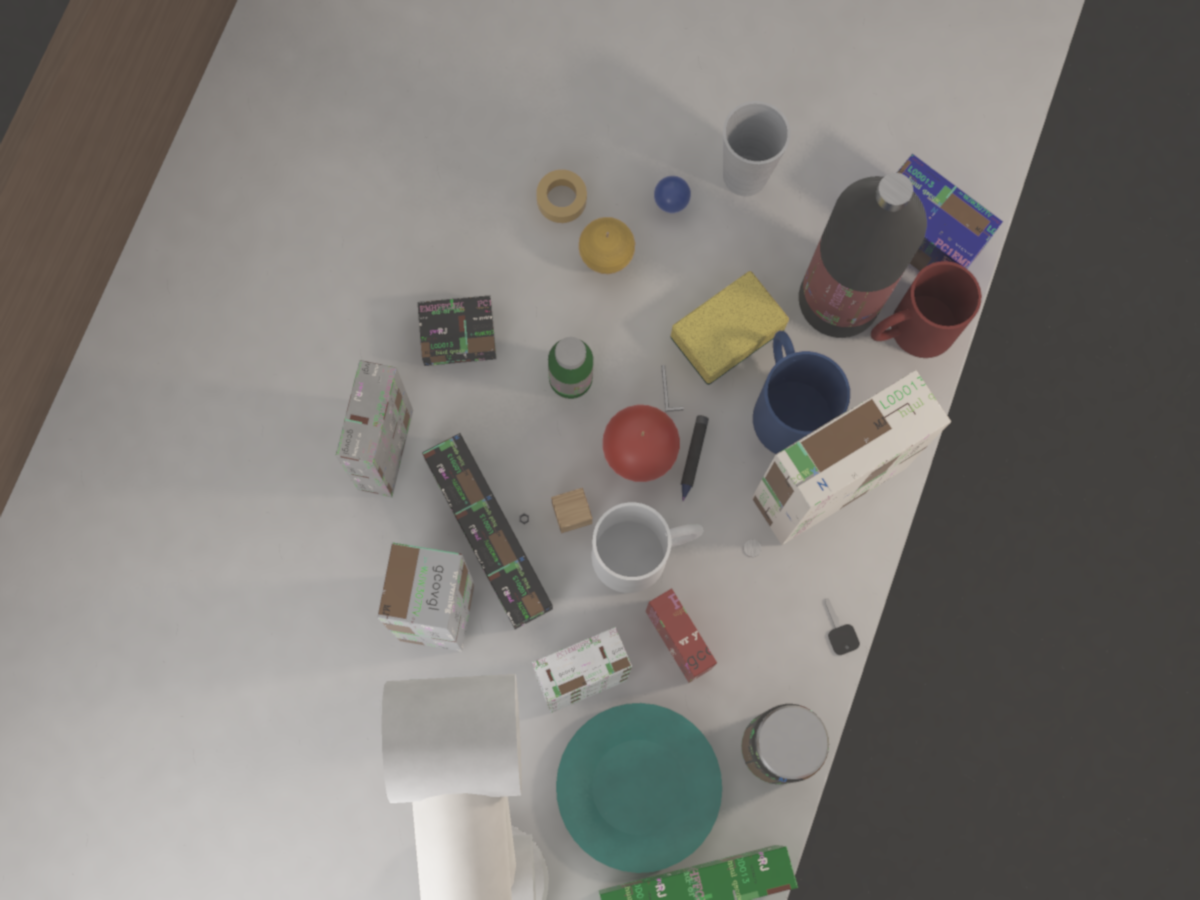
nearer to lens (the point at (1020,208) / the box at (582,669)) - the box at (582,669)
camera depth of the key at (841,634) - 1.66 m
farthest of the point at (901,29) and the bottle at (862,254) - the point at (901,29)
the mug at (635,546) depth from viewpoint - 1.68 m
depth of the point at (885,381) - 1.72 m
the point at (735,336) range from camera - 1.69 m
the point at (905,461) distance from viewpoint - 1.61 m
